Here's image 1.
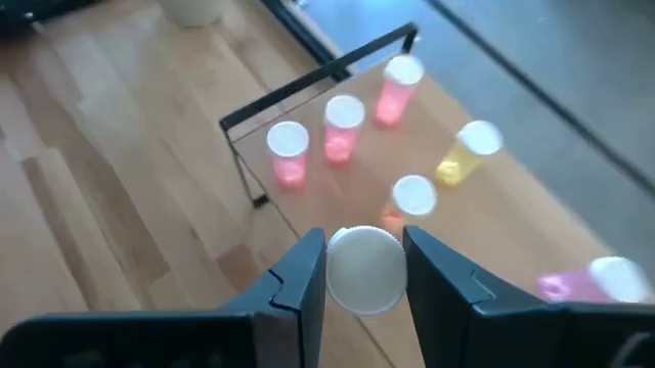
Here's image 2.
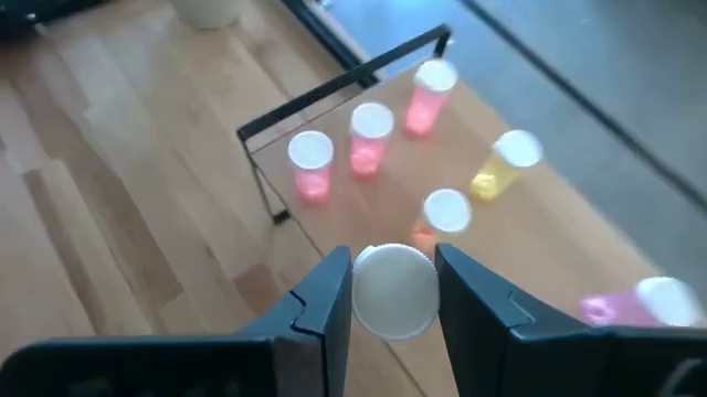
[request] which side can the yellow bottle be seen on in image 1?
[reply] right
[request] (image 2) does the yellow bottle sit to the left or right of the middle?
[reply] right
